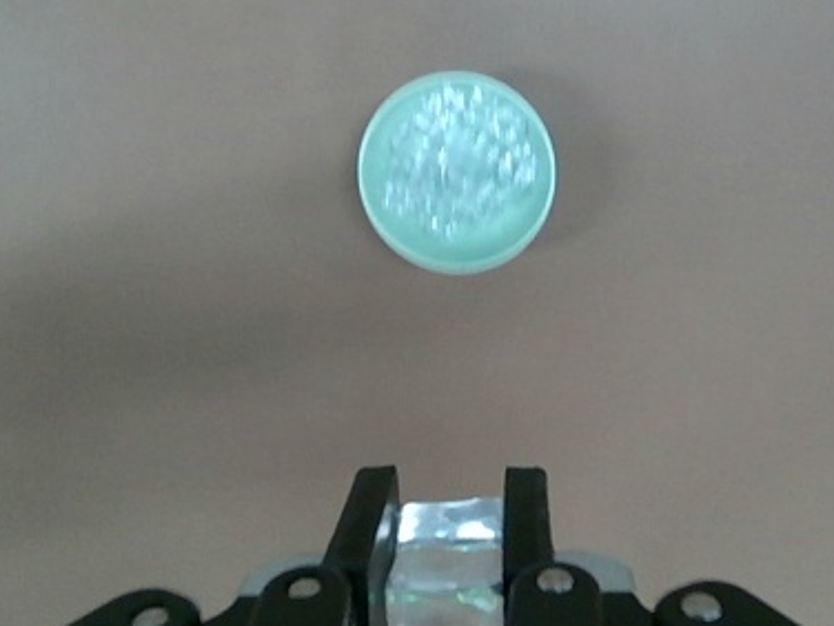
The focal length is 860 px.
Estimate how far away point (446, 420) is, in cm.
67.1
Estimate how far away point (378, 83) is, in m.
0.623
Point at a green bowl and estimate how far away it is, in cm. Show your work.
Pixel: (453, 154)
Endpoints: (385, 102), (527, 243)
Apparent size = √((527 - 385)² + (243 - 102)²) = 200 px
Actual size ≈ 13.5 cm
Distance = focal length · actual size / apparent size = 860 · 13.5 / 200 = 58.0 cm
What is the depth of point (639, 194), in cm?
62.8
